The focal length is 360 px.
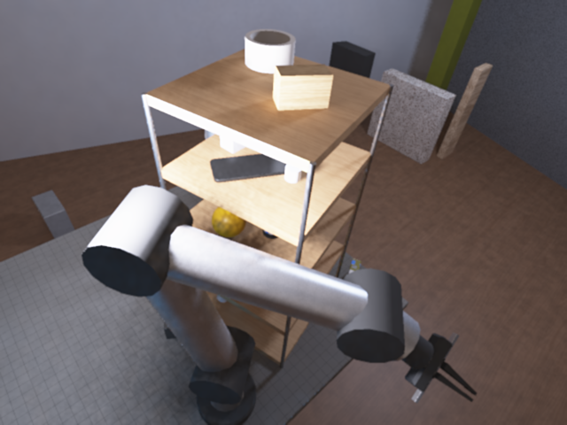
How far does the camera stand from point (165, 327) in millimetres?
910

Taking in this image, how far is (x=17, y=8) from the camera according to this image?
7.103 feet

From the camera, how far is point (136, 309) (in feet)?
3.284

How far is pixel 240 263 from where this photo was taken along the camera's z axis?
497 mm

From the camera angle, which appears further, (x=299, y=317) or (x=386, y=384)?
(x=386, y=384)

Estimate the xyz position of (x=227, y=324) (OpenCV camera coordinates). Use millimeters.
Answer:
(-151, 300, 968)

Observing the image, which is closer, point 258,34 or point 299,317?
point 299,317

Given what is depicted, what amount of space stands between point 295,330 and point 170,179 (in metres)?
0.533

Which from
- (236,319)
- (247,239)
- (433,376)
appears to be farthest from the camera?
(236,319)

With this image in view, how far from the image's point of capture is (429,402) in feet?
5.429

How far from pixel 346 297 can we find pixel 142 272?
0.960 ft

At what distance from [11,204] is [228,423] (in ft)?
7.786

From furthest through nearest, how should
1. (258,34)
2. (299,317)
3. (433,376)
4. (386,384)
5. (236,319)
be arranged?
(386,384) > (236,319) > (258,34) > (433,376) > (299,317)

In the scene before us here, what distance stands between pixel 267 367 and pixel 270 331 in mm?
89

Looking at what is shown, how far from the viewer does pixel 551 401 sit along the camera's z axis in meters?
1.696

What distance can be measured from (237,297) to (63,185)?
254.1 centimetres

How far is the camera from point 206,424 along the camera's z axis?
808 millimetres

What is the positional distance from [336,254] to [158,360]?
52.8cm

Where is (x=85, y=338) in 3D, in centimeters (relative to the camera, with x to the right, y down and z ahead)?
(-51.1, 32.6, 93.1)

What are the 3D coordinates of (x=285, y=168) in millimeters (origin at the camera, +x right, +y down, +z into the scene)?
(4, -83, 685)

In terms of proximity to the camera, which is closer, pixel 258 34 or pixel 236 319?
pixel 258 34

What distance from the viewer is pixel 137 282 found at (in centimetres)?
46.2

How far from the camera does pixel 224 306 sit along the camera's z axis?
1006 mm
